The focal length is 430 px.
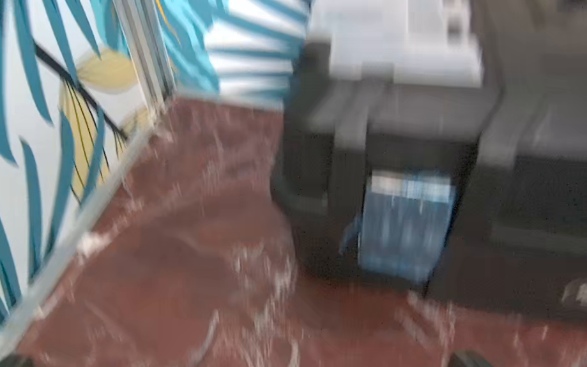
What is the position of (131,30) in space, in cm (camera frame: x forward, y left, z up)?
(47.8, 19.4, 17.1)

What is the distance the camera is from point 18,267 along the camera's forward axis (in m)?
0.395

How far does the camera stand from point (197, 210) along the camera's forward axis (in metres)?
0.411

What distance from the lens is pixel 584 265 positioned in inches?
10.48

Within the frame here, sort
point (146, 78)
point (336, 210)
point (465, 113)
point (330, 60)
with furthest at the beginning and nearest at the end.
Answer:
point (146, 78) > point (336, 210) > point (330, 60) > point (465, 113)

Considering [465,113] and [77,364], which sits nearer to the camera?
[465,113]

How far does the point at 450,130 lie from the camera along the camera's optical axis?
226 millimetres

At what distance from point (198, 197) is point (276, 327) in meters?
0.141

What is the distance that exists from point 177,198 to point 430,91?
0.269m

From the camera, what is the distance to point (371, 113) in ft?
0.762

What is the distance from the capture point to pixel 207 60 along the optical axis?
515 mm

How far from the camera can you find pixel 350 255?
31.9cm

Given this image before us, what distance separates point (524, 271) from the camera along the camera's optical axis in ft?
0.954

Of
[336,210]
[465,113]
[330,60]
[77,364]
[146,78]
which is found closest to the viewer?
[465,113]

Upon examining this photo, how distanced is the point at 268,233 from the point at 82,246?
0.174 metres

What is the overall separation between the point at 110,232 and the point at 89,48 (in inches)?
7.38

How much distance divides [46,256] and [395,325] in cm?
34.2

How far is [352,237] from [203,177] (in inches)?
7.83

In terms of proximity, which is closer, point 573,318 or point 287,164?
point 287,164

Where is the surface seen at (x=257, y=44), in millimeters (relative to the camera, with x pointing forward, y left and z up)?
(479, 42, 151)

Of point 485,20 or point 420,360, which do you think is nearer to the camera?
point 485,20

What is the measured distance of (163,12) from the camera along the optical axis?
1.564ft

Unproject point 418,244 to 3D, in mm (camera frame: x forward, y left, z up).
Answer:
(275, -72, -32)
